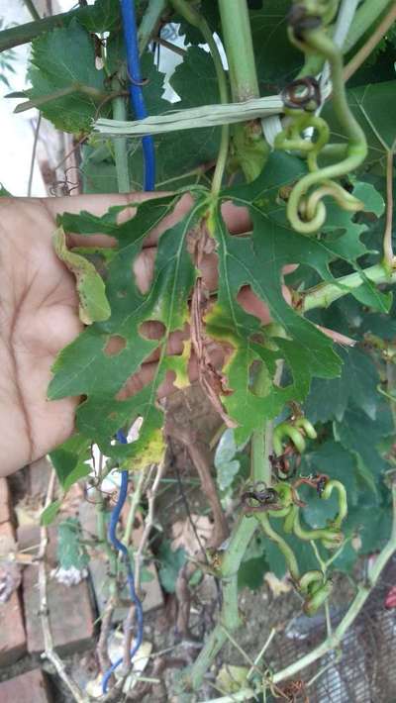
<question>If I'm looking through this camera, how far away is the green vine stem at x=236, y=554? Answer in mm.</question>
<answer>477 mm.</answer>
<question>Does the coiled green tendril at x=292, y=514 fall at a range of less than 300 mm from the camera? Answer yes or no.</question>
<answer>No.</answer>
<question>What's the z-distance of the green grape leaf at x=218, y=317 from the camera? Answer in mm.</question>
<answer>411 mm.</answer>
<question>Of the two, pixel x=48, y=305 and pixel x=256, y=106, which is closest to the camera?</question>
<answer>Pixel x=256, y=106.</answer>
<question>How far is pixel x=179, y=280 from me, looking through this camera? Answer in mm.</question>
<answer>425 mm.</answer>
